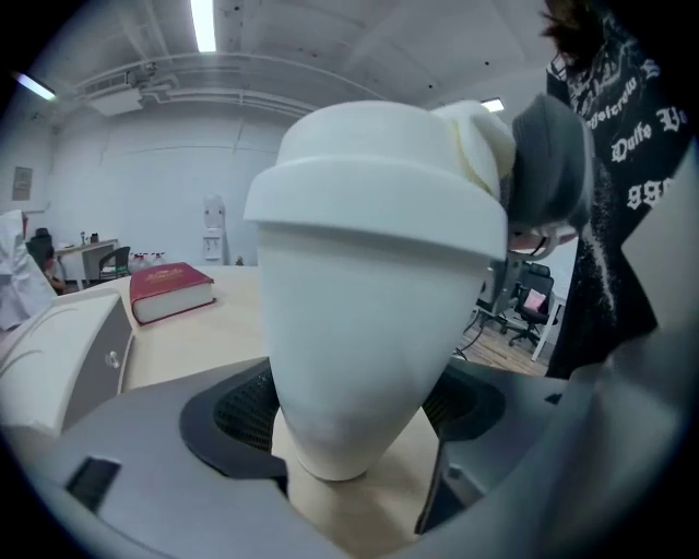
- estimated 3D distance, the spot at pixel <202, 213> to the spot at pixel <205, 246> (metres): 0.5
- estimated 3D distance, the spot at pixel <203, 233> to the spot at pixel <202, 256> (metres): 0.3
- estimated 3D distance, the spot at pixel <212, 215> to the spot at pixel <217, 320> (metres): 2.6
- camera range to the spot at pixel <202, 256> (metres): 2.0
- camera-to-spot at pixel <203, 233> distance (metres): 1.9
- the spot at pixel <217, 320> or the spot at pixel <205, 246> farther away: spot at pixel <205, 246>
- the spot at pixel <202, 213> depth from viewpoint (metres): 1.9
